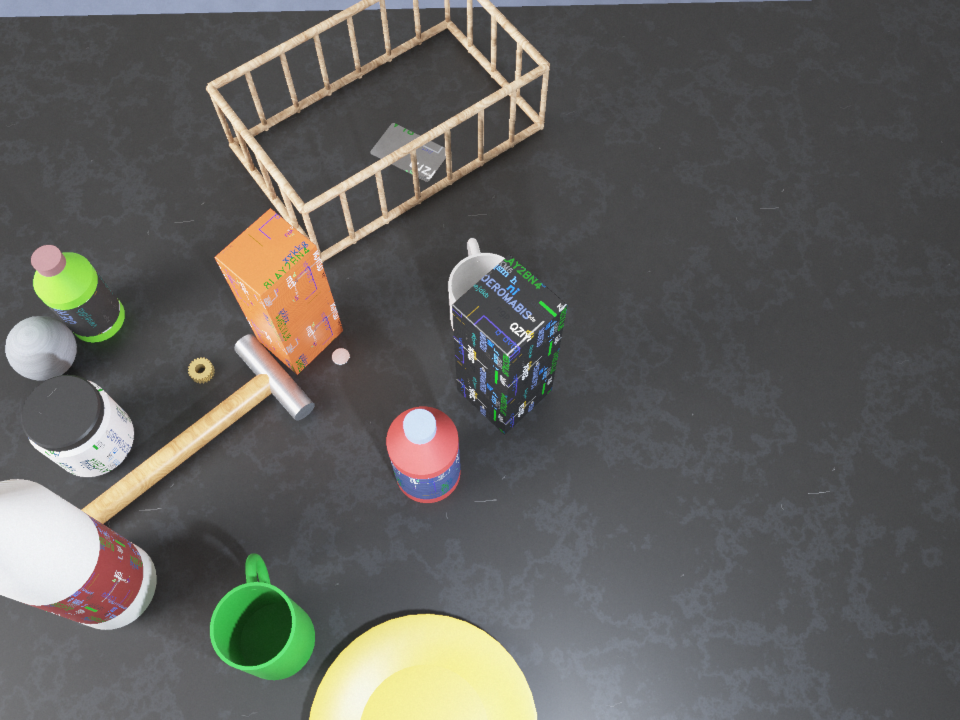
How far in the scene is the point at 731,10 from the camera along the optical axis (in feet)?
4.111

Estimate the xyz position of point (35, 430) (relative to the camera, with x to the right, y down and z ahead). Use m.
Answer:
(-0.436, 0.069, 0.918)

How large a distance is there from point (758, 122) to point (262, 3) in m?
1.639

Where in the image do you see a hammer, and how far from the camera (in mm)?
(208, 427), 994 mm

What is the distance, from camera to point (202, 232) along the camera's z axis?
3.667 ft

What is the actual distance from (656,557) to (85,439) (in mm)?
585

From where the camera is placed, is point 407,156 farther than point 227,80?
Yes

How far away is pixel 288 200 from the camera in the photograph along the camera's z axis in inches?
41.42

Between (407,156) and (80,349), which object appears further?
(407,156)

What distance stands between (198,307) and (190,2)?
1.630m

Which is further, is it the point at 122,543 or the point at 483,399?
the point at 483,399

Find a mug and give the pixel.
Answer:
[261, 627]

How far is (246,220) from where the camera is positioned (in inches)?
44.26

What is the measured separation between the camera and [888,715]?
0.901 meters

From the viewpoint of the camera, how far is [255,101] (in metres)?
1.124

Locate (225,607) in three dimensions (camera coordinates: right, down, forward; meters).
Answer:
(-0.232, 0.226, 0.854)

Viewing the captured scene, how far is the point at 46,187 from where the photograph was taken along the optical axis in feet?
3.751

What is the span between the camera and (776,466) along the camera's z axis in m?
1.001

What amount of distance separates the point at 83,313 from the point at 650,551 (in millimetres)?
650
